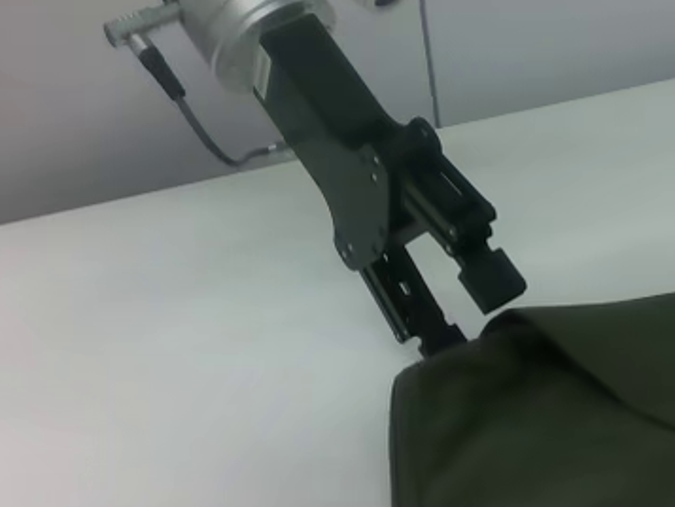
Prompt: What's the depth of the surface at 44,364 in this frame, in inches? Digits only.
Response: 22.0

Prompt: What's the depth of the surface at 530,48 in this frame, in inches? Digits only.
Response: 33.5

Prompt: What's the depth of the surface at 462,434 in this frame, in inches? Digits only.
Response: 16.7

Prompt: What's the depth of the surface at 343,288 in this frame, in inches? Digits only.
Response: 22.9

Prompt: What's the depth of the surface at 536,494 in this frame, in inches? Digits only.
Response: 15.2

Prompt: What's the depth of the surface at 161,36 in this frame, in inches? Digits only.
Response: 31.3

